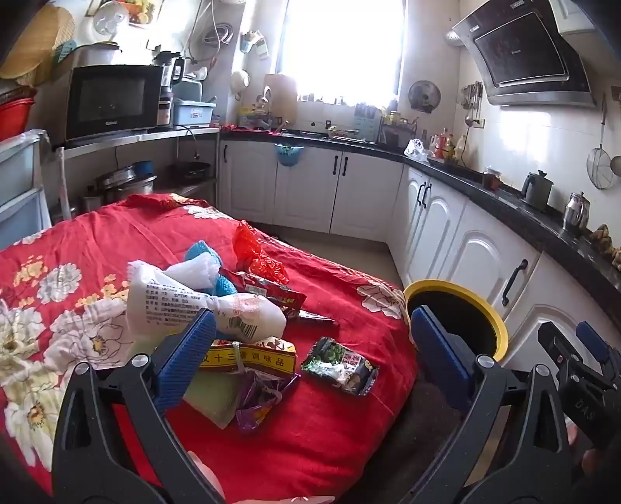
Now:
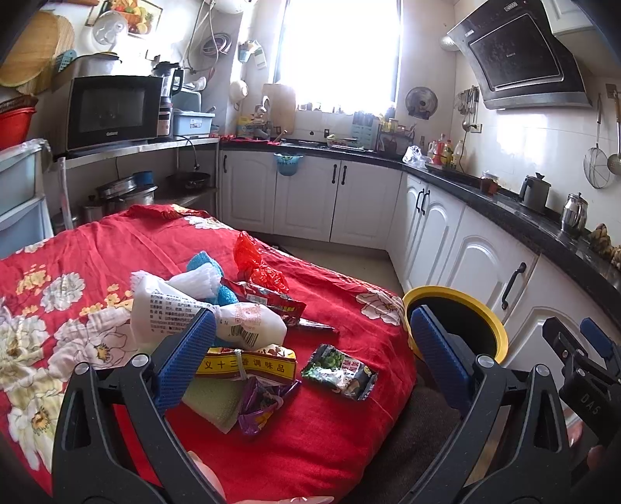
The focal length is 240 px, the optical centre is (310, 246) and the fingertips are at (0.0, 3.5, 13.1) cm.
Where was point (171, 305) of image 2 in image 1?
[167, 296]
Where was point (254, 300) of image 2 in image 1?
[253, 291]
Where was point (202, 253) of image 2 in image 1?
[201, 243]
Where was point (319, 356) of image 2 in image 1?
[319, 349]
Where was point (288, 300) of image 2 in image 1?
[287, 291]
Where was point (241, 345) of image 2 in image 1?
[240, 337]
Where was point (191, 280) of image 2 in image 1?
[189, 269]
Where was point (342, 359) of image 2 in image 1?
[342, 352]
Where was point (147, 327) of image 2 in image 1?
[143, 318]
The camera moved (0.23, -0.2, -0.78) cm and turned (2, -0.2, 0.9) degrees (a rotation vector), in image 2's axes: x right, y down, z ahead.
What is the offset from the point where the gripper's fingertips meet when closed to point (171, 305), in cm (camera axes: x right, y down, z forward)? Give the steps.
Match in image 1: (167, 296)
Lens distortion: too large to triangulate
Depth by eye ≈ 18.8 cm
Right of the camera ≈ -12.8 cm
Down from the camera ≈ 5.4 cm
From the fingertips = (right, down, depth) − fingertips = (-12.8, 5.4, 18.8) − (0.0, 3.5, 13.1) = (-12.8, 1.9, 5.7) cm
Would closing now pinch that exact spot? no
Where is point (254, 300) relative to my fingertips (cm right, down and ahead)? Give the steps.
Match in image 1: (253, 291)
Lens distortion: small
Without the rotation = (253, 291) rotated by (-2, 0.2, -0.9) degrees = (254, 301)
Parallax in y = 301 − 300 = 1 px, too small to triangulate
Depth by eye ≈ 27.6 cm
Right of the camera ≈ -6.7 cm
Down from the camera ≈ 6.4 cm
From the fingertips = (right, down, depth) − fingertips = (-6.7, 6.4, 27.6) − (0.0, 3.5, 13.1) = (-6.7, 2.9, 14.5) cm
Would closing now pinch that exact spot? no
